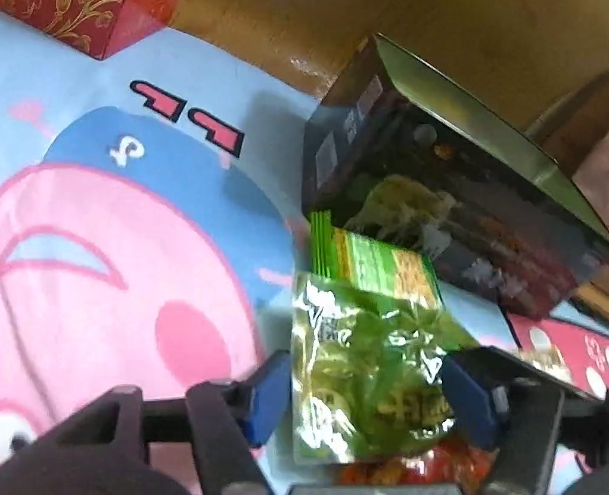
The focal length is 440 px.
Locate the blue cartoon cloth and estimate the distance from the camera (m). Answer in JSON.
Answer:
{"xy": [67, 218], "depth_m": 0.158}

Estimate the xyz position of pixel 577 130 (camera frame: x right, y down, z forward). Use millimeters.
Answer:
(285, -128, 395)

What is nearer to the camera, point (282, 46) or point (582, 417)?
point (582, 417)

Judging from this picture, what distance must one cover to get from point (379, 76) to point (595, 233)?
0.167 meters

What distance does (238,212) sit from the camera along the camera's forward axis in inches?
8.36

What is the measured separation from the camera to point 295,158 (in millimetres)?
272

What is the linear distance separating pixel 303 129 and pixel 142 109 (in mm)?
118

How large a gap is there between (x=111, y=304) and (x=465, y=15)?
13.82 inches

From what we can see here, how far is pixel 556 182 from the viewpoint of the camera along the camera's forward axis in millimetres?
333

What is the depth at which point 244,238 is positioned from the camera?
0.667 feet

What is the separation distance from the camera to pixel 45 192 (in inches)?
6.28

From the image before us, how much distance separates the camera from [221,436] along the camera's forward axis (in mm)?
77

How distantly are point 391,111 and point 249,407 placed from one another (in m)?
0.147

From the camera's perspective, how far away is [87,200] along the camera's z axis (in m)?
0.169

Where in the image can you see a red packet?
(413,469)

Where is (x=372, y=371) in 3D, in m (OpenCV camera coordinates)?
(0.023, 0.043, 0.148)

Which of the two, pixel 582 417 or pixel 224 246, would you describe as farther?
pixel 224 246

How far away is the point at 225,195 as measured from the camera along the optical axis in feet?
0.708

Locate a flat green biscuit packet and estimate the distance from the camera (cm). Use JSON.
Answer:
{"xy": [383, 266], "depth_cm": 20.8}

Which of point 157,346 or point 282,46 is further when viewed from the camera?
point 282,46
